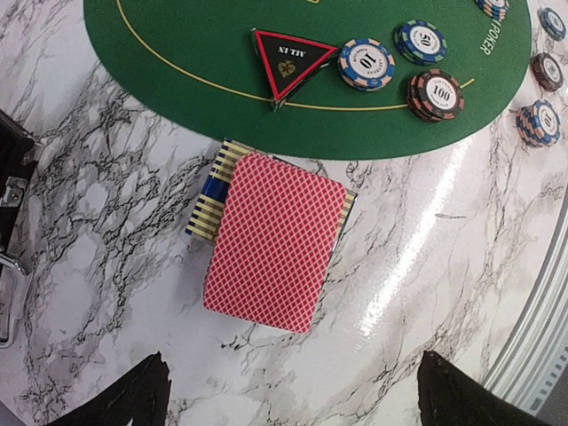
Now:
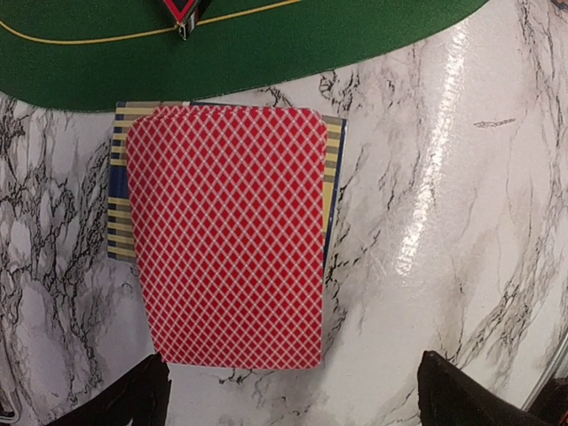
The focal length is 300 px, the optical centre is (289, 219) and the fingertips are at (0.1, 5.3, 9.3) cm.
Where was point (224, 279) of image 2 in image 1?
[265, 266]
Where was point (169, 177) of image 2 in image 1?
[256, 196]
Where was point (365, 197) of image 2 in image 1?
[355, 242]
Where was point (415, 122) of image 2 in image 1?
[397, 205]
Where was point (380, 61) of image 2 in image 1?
[387, 162]
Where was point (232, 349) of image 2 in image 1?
[257, 308]
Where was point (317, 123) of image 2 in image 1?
[343, 193]
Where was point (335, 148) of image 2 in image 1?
[347, 208]
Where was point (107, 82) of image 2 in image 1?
[213, 116]
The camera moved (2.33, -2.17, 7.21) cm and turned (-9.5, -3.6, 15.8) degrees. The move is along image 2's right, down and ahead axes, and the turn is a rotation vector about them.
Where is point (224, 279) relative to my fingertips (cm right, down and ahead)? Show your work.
Same point in image 1: (265, 266)
Lens distortion: small
Without the rotation = (265, 266) rotated by (9.5, 3.6, -15.8) degrees = (291, 219)
Parallax in x = 291 - 224 = 67 px
Pixels from centre = 291 - 289 = 2 px
Depth = (focal length * move right - pixels from centre * move ahead) / parallax = (300 * 2.33 - 2 * 7.21) / 67 = (699 - 14.42) / 67 = 684.58 / 67 = 10.2 cm
Right of the camera = (x - centre x) * depth / focal length = (224 - 289) * 10.2 / 300 = -2.2 cm
Down from the camera = (y - centre y) * depth / focal length = (279 - 219) * 10.2 / 300 = 2.0 cm
From the fingertips = (right, down, depth) - fingertips = (-2.2, 2.0, 10.2) - (0.1, 5.3, 9.3) = (-2.3, -3.3, 0.9) cm
Between the fingers? no
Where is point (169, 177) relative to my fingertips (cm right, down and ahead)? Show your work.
Same point in image 1: (256, 196)
Lens distortion: too large to triangulate
Depth by eye ~ 8.8 cm
Right of the camera ~ -3.8 cm
Down from the camera ~ -1.3 cm
From the fingertips = (right, down, depth) - fingertips = (-3.8, -1.3, 8.8) - (0.1, 5.3, 9.3) = (-3.9, -6.6, -0.5) cm
Between the fingers? no
